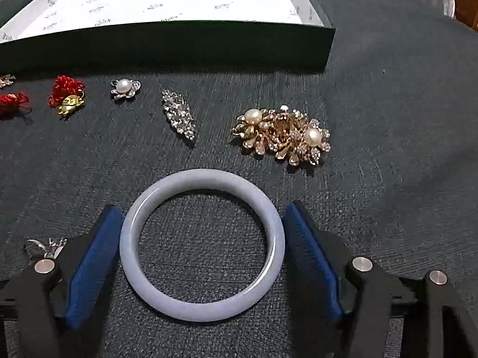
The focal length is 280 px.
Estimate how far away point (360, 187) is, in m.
0.128
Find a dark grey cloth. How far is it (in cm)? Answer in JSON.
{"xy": [409, 165], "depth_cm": 13.3}
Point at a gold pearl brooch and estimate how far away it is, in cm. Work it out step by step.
Pixel: (286, 134)
Edges: (236, 119), (330, 149)
Size in the image = √((330 − 236)² + (149 − 119)²) = 99 px
Actual size ≈ 5.3 cm
Depth = focal length × actual size ÷ size in the image = 280 × 5.3 ÷ 99 = 15.0 cm
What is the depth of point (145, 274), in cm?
10.7
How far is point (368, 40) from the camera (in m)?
0.231
